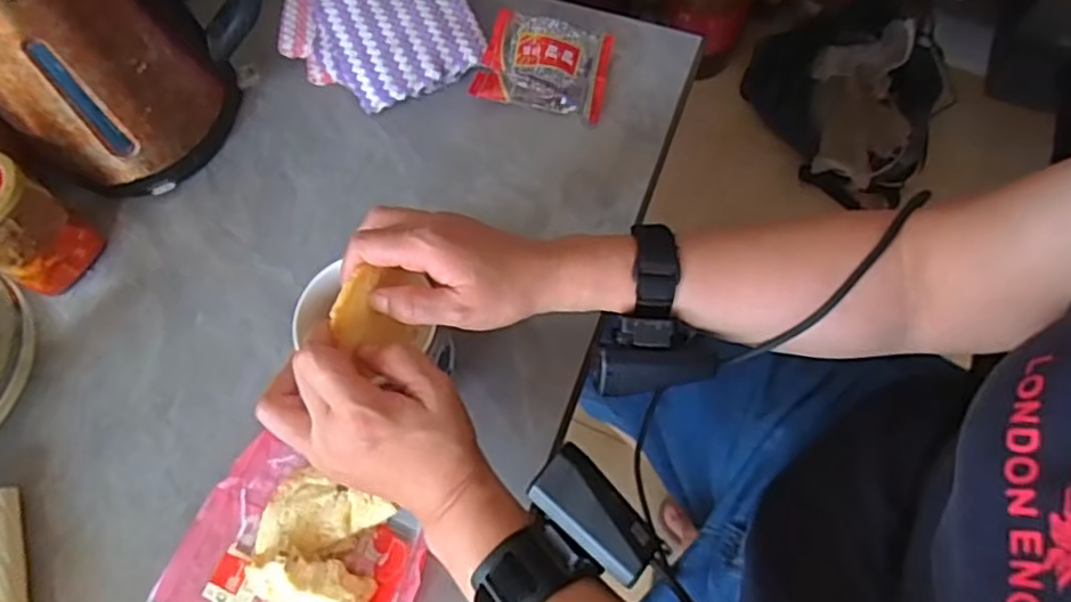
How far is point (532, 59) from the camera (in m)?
0.590
